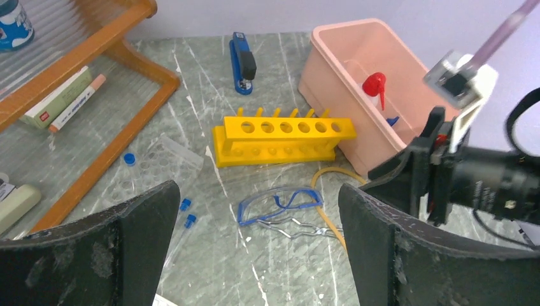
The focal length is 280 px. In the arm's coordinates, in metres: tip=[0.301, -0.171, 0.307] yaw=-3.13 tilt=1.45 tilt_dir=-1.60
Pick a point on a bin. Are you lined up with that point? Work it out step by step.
Bin: pixel (326, 82)
Going straight down, the gripper lands at: (205, 271)
Gap right in the image ≈ 0.172 m
Gap up in the image ≈ 0.324 m
Image right, in the arm's axes = (cos(yaw), sin(yaw)) = (cos(-3.13), sin(-3.13)) = (-1.000, -0.012)
Image up, in the arm's axes = (-sin(yaw), cos(yaw)) = (0.012, -1.000)
Move = gap right * image right + gap up * image up = 0.172 * (-1.000, -0.012) + 0.324 * (0.012, -1.000) = (-0.168, -0.326) m
New position = tip + move = (0.301, -0.171) + (-0.168, -0.326) = (0.133, -0.497) m
Distance to move = sqrt((-0.168)^2 + (-0.326)^2) = 0.367 m
Lined up (within 0.02 m)? 0.367 >= 0.02, so no
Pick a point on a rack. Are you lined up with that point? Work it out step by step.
Rack: pixel (279, 138)
Going straight down, the gripper lands at: (205, 271)
Gap right in the image ≈ 0.082 m
Gap up in the image ≈ 0.186 m
Image right, in the arm's axes = (cos(yaw), sin(yaw)) = (cos(-3.13), sin(-3.13)) = (-1.000, -0.012)
Image up, in the arm's axes = (-sin(yaw), cos(yaw)) = (0.012, -1.000)
Move = gap right * image right + gap up * image up = 0.082 * (-1.000, -0.012) + 0.186 * (0.012, -1.000) = (-0.080, -0.187) m
New position = tip + move = (0.301, -0.171) + (-0.080, -0.187) = (0.221, -0.358) m
Distance to move = sqrt((-0.080)^2 + (-0.187)^2) = 0.203 m
Lined up (within 0.02 m)? 0.203 >= 0.02, so no
